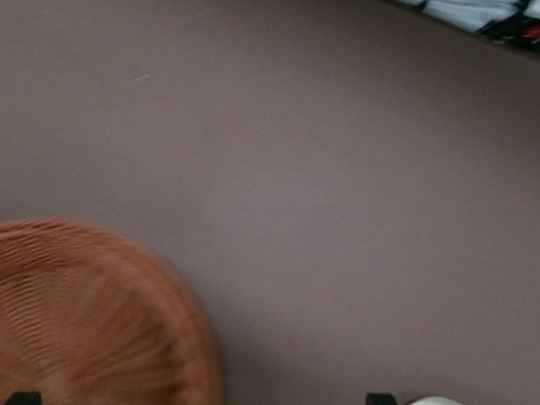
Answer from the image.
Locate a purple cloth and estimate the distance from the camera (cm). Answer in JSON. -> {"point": null, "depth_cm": null}
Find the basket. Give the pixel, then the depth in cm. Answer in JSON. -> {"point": [35, 346], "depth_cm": 50}
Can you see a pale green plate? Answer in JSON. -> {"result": false}
